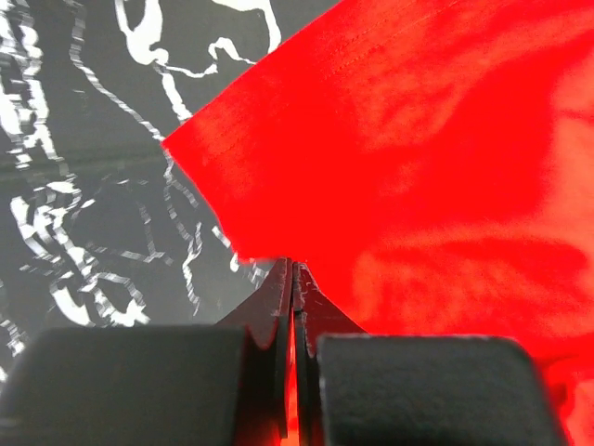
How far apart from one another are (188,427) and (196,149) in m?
0.15

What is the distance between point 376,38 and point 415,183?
56 mm

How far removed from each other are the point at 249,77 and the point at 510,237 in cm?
12.2

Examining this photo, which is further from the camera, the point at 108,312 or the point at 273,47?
the point at 108,312

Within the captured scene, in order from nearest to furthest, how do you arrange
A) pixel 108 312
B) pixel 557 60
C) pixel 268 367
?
pixel 268 367, pixel 557 60, pixel 108 312

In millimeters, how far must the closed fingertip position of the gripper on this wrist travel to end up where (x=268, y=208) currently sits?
32

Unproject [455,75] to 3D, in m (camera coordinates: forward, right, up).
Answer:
(0.132, 0.058, 0.055)

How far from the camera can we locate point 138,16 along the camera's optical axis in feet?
0.51

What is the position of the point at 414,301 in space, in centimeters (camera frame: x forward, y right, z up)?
(15.8, 5.1, -3.3)

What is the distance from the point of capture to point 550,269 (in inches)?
5.39

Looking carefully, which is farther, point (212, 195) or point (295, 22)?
point (212, 195)

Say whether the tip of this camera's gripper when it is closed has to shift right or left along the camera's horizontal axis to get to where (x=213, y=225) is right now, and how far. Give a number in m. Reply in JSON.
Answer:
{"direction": "left", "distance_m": 0.039}

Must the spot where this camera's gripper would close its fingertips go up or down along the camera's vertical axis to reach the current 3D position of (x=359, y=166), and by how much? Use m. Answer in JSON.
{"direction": "up", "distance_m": 0.044}

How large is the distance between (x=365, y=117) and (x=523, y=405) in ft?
0.41

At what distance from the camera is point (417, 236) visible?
0.486ft

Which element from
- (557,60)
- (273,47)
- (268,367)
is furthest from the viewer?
(273,47)

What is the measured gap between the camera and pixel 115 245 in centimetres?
18.7

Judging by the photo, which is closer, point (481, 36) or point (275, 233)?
point (481, 36)

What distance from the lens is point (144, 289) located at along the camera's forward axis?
0.623 feet

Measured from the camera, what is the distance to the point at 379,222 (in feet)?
0.49

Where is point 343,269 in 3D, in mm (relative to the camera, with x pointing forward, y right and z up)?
(160, 20, -19)

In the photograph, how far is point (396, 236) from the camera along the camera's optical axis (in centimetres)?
15.0

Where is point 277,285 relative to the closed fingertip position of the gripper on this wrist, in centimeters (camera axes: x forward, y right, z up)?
(-3.4, -0.5, 0.0)

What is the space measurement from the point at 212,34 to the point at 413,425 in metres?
0.16

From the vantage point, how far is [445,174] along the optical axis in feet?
0.46

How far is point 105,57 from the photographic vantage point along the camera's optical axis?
0.16 metres

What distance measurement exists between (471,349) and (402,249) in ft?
0.40
